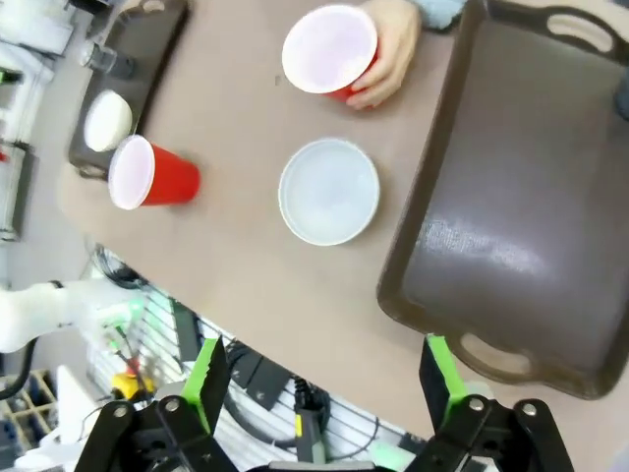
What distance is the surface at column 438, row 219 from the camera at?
35.8cm

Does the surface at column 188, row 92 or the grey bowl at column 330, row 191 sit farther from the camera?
The surface at column 188, row 92

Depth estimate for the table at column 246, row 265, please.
46.5cm

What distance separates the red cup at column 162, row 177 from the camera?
42.1cm

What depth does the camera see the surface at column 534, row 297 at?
31.4cm

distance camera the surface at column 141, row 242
56.5cm

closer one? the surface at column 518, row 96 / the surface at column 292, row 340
The surface at column 518, row 96

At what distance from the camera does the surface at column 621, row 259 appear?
27.0cm

